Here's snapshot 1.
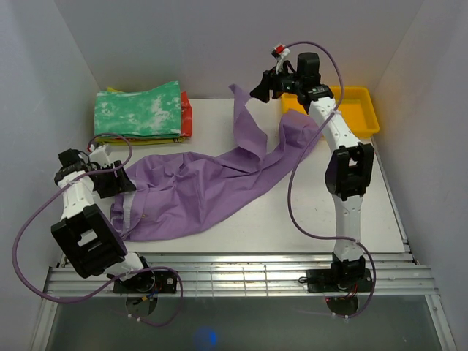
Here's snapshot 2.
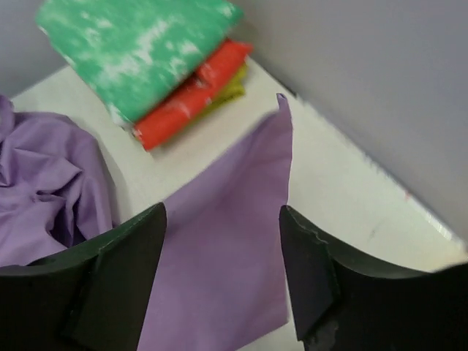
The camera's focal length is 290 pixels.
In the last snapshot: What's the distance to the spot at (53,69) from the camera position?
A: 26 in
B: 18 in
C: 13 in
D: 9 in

A

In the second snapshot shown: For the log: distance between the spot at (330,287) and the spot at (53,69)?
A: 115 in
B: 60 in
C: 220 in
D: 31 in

D

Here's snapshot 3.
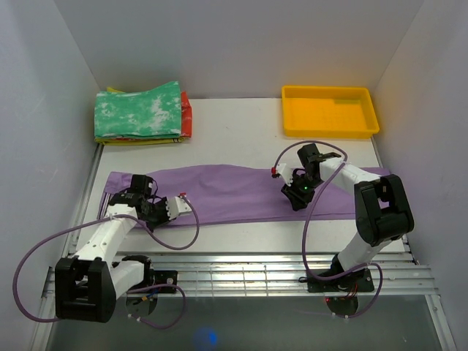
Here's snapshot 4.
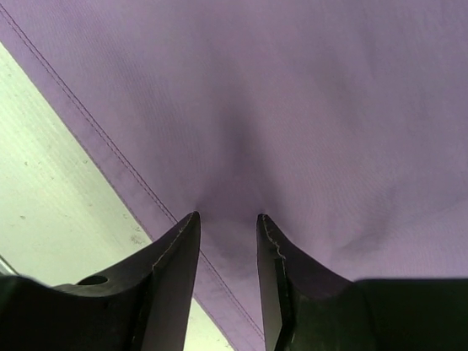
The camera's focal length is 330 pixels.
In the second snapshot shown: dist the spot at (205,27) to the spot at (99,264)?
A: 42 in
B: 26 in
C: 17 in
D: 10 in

C

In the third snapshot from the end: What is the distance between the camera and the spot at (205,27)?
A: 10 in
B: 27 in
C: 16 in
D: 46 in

C

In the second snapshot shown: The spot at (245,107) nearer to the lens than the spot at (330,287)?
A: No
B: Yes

A

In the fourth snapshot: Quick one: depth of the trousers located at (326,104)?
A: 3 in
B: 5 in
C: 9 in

B

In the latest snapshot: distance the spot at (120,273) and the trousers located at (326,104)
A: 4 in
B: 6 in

A

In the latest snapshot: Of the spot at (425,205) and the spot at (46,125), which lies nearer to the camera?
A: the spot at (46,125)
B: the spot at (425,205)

B

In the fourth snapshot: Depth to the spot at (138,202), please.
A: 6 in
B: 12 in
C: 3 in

A

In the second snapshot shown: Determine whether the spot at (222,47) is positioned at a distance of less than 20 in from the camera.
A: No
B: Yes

B

